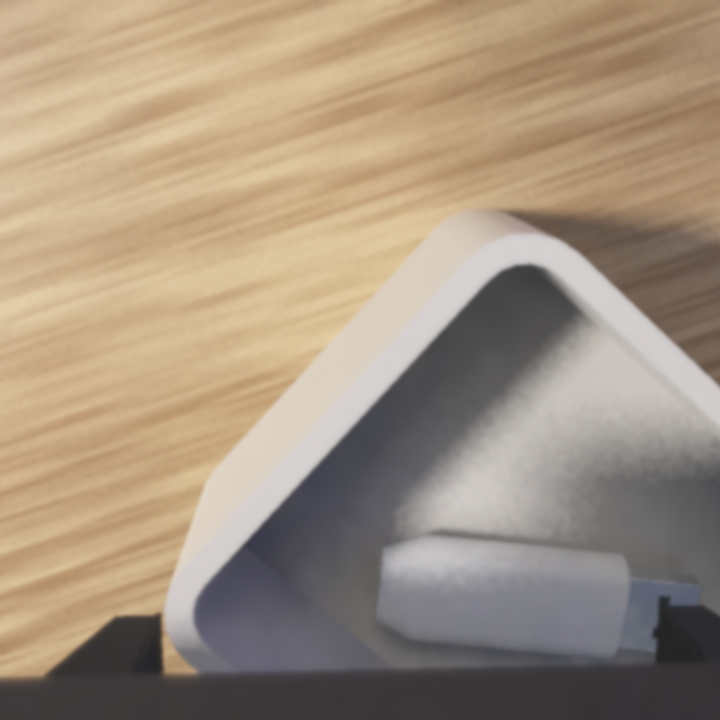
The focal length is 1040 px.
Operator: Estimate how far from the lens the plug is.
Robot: about 15.8 centimetres
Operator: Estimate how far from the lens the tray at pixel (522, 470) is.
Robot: about 16.3 centimetres
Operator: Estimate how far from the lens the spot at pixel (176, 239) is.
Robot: about 15.5 centimetres
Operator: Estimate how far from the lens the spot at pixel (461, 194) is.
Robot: about 15.6 centimetres
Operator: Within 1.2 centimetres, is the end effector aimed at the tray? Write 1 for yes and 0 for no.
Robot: 0
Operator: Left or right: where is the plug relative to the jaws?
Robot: right
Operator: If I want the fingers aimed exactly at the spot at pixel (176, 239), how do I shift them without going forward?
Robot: 3.3 centimetres left, 5.1 centimetres up
